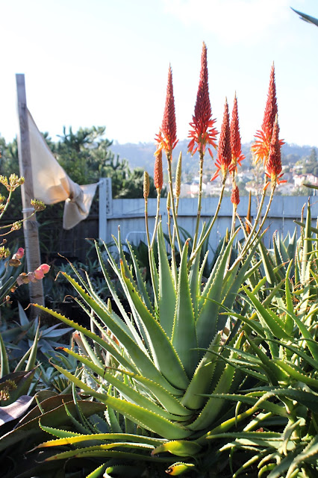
(1) The aloe rosette at x=171, y=331 is how far from the camera, in m?
Solution: 2.33
(2) Give me the direct distance from the aloe leaf at x=119, y=336 to the aloe rosette at x=171, y=331. Answer in m.
Solution: 0.23
(3) Between the aloe leaf at x=119, y=336 and the wooden post at x=27, y=193, which is nearer the lens?
Solution: aloe leaf
(4) Would the green succulent leaf at x=185, y=320 be more than 1.6 metres from the camera in this shot?
Solution: yes
(5) The spot at pixel x=159, y=355 is how far from the camera, in m?
Solution: 2.19
(6) Let me know the depth of the spot at pixel x=186, y=322. Answer in m.
Solution: 2.21
